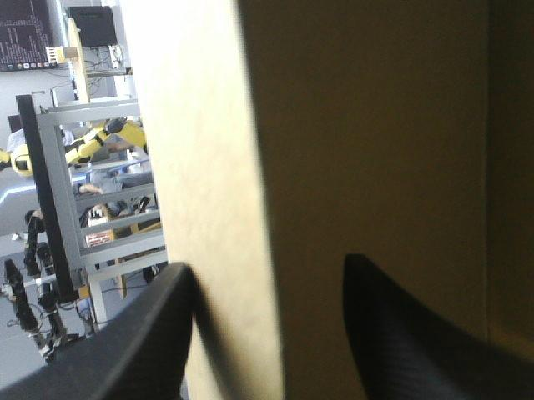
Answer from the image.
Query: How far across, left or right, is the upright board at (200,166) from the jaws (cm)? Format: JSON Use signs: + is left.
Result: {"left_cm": 1.8}
